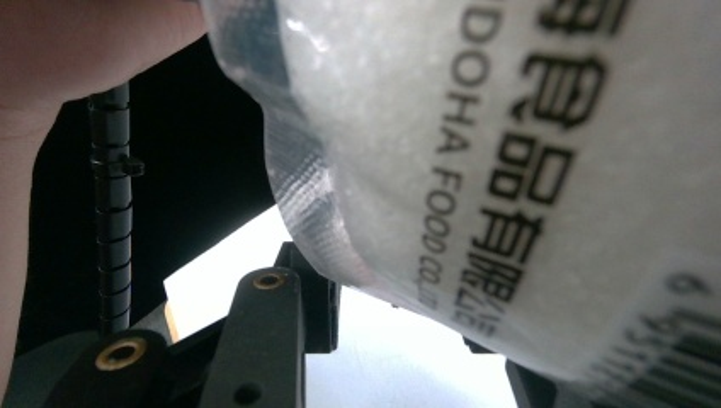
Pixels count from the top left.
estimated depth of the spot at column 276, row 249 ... 35.1 centimetres
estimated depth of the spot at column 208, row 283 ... 34.9 centimetres
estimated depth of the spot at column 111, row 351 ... 6.2 centimetres
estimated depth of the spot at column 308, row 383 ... 24.6 centimetres
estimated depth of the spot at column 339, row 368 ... 24.7 centimetres
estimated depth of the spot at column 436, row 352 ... 23.3 centimetres
